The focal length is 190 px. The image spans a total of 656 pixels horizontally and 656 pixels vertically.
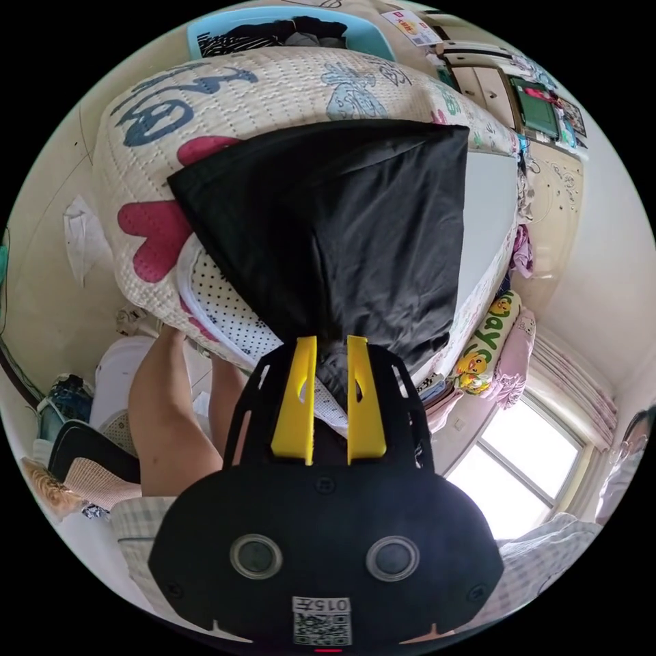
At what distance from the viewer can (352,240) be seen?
0.518 feet

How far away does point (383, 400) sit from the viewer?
7.8 cm

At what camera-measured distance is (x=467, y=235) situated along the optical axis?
1.084ft

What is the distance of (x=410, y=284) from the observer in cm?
24.8

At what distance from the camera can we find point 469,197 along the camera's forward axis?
0.268m

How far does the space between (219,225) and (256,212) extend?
2.4cm

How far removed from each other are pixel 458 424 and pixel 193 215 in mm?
2069

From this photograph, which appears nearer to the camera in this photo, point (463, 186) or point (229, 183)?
point (229, 183)

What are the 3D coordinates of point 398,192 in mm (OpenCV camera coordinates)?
(70, -144, 159)

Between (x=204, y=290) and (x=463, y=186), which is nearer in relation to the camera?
(x=204, y=290)

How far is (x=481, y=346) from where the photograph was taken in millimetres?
1176

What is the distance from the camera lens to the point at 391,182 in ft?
0.485

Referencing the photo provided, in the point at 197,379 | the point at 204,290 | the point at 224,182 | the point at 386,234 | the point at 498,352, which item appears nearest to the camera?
the point at 224,182

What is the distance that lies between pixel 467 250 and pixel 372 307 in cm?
34.9

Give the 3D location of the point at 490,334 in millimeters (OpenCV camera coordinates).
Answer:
(1230, 12, 1178)

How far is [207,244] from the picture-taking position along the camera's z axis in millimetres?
93

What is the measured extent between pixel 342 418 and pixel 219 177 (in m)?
0.426

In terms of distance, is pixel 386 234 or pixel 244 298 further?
pixel 386 234

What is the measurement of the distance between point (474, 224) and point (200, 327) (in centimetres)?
55.7

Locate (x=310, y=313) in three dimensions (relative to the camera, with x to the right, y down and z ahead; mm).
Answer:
(-18, -17, 169)

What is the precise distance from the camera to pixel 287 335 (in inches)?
6.81

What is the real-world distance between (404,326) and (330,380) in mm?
148

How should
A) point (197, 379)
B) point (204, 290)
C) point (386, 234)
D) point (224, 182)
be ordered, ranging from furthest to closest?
point (197, 379)
point (386, 234)
point (204, 290)
point (224, 182)
